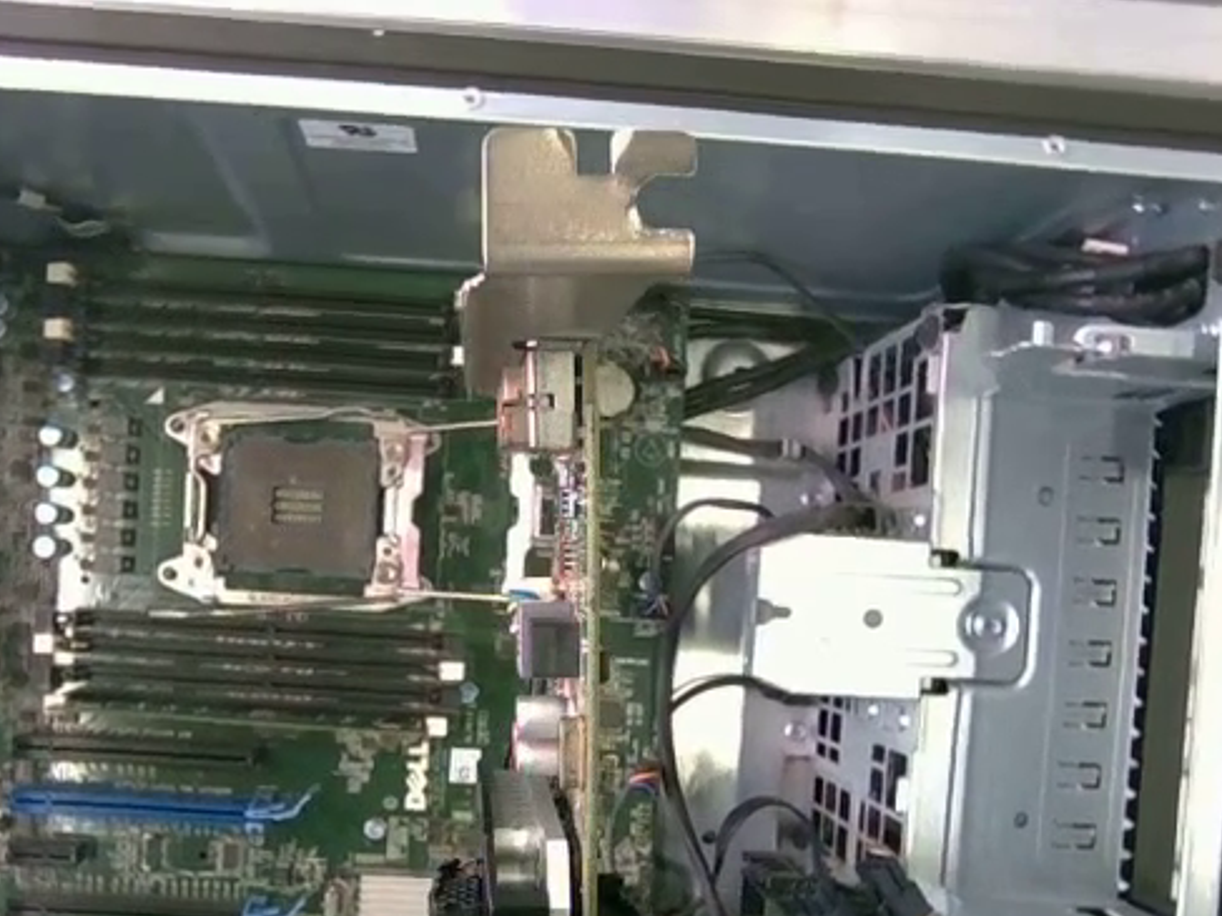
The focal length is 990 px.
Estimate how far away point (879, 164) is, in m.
0.238
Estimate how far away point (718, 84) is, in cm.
22.6
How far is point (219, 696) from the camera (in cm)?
37.3
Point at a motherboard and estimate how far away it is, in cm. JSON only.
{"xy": [212, 596], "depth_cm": 37.1}
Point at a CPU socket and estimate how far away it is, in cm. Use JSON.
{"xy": [302, 495], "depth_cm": 37.1}
